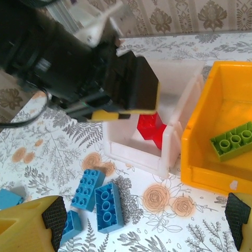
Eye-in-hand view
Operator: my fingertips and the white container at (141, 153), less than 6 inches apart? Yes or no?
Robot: No
